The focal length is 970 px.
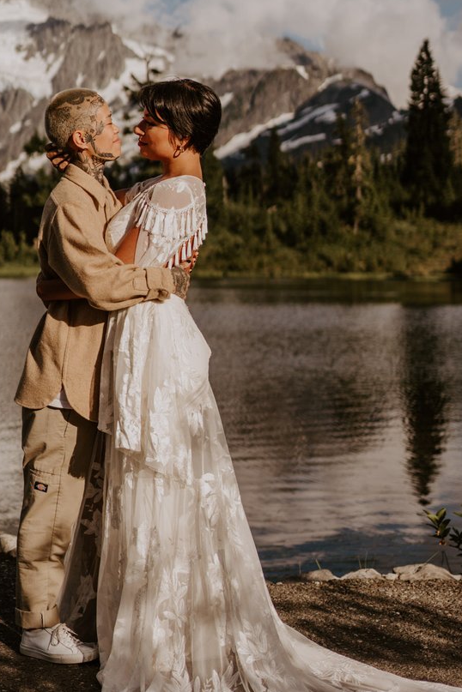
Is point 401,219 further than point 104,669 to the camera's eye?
Yes

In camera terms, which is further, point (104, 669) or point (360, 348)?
point (360, 348)

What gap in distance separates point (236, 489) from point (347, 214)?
74405 millimetres

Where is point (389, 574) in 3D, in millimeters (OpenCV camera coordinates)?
(1029, 1486, 6654)

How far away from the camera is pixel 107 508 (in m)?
4.69

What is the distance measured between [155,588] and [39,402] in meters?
1.06

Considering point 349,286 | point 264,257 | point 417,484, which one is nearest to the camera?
point 417,484

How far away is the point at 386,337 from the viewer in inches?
1228

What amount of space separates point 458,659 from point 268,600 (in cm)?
111

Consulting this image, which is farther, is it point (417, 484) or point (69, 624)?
point (417, 484)

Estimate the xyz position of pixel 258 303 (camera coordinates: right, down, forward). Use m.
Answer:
(1.22, -1.88, 43.33)

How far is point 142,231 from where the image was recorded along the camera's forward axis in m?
4.60

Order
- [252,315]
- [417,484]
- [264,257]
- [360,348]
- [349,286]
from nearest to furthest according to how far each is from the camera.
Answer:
1. [417,484]
2. [360,348]
3. [252,315]
4. [349,286]
5. [264,257]

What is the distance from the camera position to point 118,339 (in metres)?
4.65

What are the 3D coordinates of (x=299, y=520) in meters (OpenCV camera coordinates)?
(0.74, 1.92, 11.08)

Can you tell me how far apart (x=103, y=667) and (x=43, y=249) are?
1976 mm

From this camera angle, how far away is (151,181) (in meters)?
4.70

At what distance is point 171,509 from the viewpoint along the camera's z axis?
15.0 feet

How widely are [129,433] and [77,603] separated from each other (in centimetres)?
112

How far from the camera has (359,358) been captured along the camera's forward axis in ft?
85.9

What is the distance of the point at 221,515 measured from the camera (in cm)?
462

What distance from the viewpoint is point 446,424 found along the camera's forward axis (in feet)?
57.5

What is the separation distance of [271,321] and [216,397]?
15.6 metres
